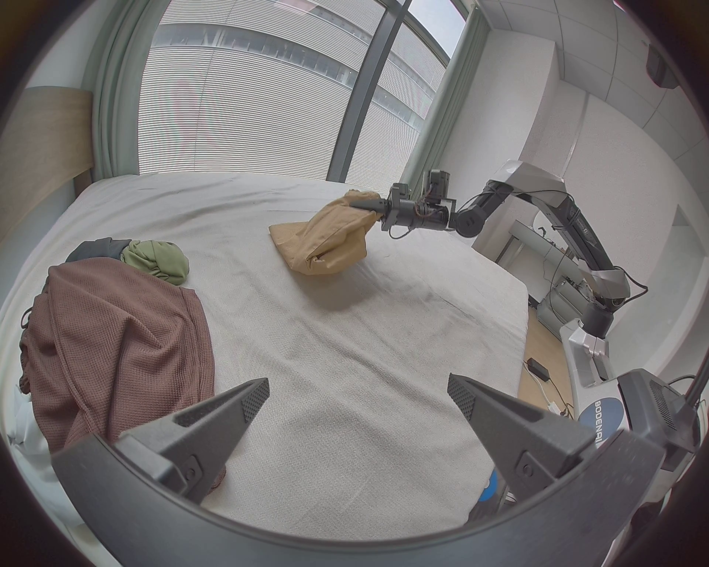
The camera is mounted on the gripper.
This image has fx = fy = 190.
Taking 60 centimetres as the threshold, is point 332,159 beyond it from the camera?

yes

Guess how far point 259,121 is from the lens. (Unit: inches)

34 inches

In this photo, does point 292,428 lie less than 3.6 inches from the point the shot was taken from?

no

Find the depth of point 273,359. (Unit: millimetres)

217 millimetres

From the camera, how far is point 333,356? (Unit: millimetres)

250 millimetres

